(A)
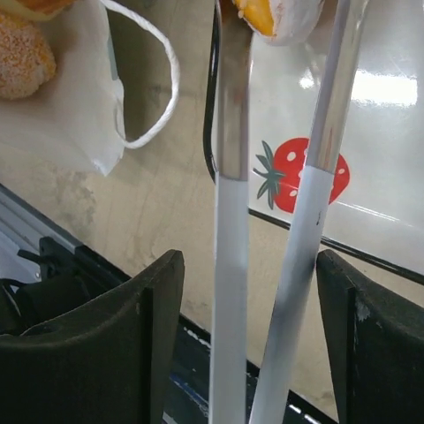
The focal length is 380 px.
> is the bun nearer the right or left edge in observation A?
left
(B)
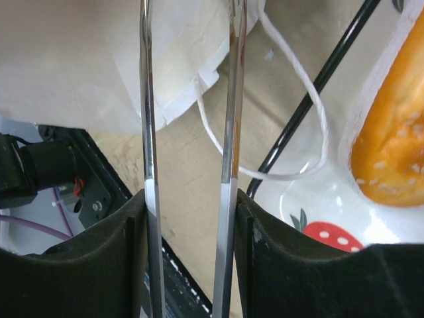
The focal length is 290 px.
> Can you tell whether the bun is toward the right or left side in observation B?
right
